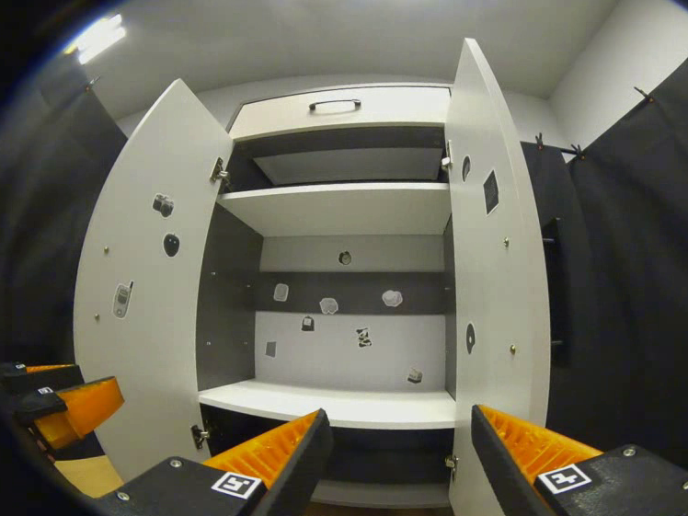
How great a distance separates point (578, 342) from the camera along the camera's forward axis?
68.1 cm

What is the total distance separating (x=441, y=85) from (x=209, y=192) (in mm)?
591

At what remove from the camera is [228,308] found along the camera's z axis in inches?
24.92

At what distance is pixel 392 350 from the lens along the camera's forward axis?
0.688 meters

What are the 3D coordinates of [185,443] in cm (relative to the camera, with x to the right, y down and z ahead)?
(-30.2, 35.3, 35.6)

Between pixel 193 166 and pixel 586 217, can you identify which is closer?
pixel 193 166

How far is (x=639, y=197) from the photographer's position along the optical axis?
54.7 cm

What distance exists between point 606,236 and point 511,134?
0.915 meters

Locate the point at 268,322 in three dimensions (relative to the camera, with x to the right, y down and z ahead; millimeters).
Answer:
(-211, 194, 762)

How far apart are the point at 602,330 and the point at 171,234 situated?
121.8cm

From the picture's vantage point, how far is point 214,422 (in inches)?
18.57

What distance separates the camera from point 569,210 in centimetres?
83.8

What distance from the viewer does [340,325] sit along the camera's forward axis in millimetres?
730

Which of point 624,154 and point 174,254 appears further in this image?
point 624,154

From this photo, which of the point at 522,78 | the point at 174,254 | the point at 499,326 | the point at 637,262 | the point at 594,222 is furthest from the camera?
the point at 522,78

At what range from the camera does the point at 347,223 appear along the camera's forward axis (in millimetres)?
712

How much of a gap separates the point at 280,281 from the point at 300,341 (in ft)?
0.625

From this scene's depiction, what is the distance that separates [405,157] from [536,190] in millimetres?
624

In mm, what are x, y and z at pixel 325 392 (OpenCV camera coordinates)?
(-54, 345, 606)

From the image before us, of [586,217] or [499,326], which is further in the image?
[586,217]

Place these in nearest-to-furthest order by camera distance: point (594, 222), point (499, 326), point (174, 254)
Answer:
point (499, 326)
point (174, 254)
point (594, 222)

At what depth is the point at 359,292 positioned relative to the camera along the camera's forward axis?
0.747 metres

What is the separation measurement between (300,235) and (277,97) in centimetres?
43.7
